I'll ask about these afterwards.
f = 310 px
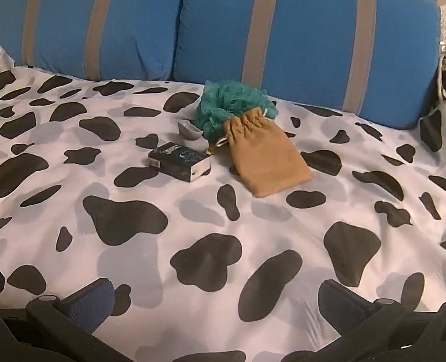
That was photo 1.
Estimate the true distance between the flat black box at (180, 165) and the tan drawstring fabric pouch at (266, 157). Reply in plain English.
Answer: The distance from the flat black box at (180, 165) to the tan drawstring fabric pouch at (266, 157) is 0.115 meters.
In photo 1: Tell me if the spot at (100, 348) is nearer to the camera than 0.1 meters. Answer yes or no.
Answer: Yes
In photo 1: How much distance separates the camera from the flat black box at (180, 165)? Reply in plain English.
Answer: The flat black box at (180, 165) has a depth from the camera of 0.400 meters.
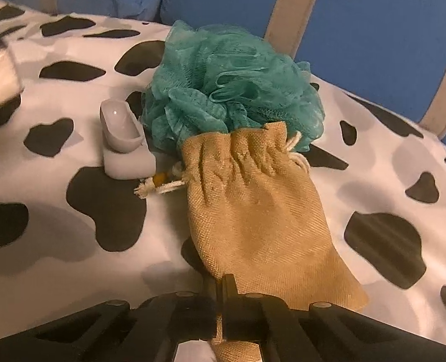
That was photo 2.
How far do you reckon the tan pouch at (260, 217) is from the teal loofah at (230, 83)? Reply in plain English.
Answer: The 3D distance between the tan pouch at (260, 217) and the teal loofah at (230, 83) comes to 0.085 meters.
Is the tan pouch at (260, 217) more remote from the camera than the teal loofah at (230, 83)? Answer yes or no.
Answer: No
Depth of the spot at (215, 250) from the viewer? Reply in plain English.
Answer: The spot at (215, 250) is at a depth of 0.141 meters.
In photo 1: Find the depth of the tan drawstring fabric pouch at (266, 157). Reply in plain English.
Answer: From the lens, the tan drawstring fabric pouch at (266, 157) is about 0.422 meters away.
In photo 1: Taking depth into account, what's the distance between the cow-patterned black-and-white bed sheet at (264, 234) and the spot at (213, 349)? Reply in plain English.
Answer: Between the cow-patterned black-and-white bed sheet at (264, 234) and the spot at (213, 349), the distance is 0.139 meters.
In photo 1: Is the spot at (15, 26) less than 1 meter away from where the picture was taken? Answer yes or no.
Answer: Yes
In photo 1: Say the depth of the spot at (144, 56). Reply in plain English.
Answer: The spot at (144, 56) sits 0.662 meters from the camera.
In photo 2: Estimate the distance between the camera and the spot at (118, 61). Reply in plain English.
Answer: The image puts the spot at (118, 61) at a depth of 0.312 meters.
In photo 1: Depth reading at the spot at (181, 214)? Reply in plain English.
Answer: From where the picture was taken, the spot at (181, 214) is about 0.357 meters away.
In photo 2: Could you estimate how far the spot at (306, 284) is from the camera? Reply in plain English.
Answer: The distance between the camera and the spot at (306, 284) comes out to 0.140 meters.
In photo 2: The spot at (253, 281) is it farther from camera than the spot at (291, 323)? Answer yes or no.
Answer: Yes
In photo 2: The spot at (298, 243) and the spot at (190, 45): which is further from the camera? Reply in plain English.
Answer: Of the spot at (298, 243) and the spot at (190, 45), the one farther from the camera is the spot at (190, 45).
